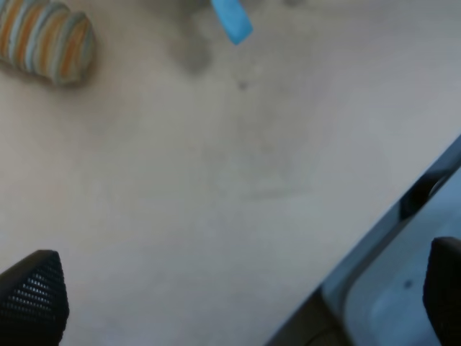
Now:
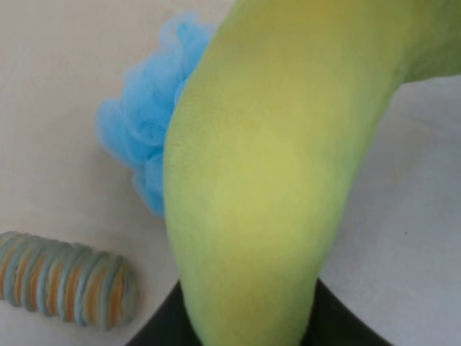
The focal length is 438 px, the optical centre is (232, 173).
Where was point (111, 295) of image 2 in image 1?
[70, 38]
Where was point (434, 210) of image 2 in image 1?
[387, 30]
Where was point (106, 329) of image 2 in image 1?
[57, 76]
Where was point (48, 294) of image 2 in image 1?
[3, 22]
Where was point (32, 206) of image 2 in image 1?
out of view
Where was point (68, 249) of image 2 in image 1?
out of view
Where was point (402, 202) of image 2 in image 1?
[361, 19]
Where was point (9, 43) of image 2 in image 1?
out of view
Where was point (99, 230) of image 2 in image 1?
out of view
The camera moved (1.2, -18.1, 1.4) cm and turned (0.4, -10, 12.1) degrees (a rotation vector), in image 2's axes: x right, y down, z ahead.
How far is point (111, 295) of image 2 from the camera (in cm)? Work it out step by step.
Match in image 1: (70, 38)
Lens distortion: small
Without the rotation = (70, 38) rotated by (-0.4, 10, -12.1) degrees = (130, 75)
Shift in y = 75 - 295 = -220 px
Pixels from centre = 75 - 173 = -98 px
Depth = (focal length * move down - pixels from centre * move ahead) / shift = (438 * (-18.1) - (-98) * 1.4) / (-220) = (-7927.8 - (-137.2)) / (-220) = -7790.6 / (-220) = 35.4 cm
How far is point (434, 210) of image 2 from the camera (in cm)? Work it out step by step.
Match in image 1: (387, 30)
Lens distortion: small
Without the rotation = (387, 30) rotated by (-0.4, 10, -12.1) degrees = (441, -17)
Shift in y = -17 - 210 = -227 px
Pixels from centre = -17 - 173 = -190 px
Depth = (focal length * move down - pixels from centre * move ahead) / shift = (438 * (-18.1) - (-190) * 1.4) / (-227) = (-7927.8 - (-266)) / (-227) = -7661.8 / (-227) = 33.8 cm
